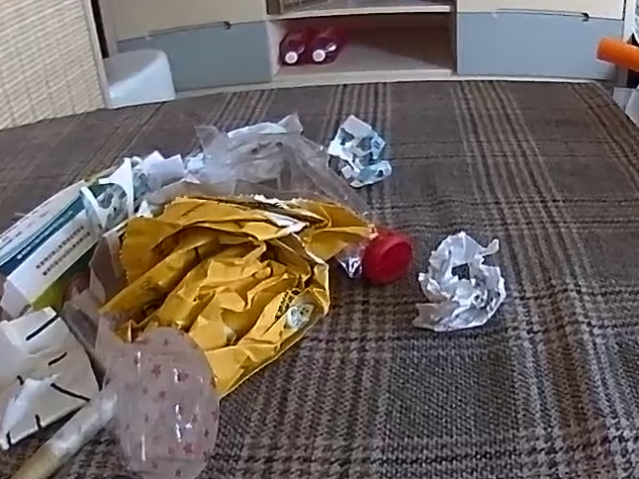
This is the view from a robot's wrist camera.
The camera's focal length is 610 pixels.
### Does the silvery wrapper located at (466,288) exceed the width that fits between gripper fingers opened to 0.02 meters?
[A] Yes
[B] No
[A] Yes

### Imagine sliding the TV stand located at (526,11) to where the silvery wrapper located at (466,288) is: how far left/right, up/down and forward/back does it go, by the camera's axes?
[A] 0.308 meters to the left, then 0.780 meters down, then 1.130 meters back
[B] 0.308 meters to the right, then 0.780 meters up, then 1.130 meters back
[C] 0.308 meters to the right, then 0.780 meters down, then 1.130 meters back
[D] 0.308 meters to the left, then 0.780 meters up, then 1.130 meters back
[A] 0.308 meters to the left, then 0.780 meters down, then 1.130 meters back

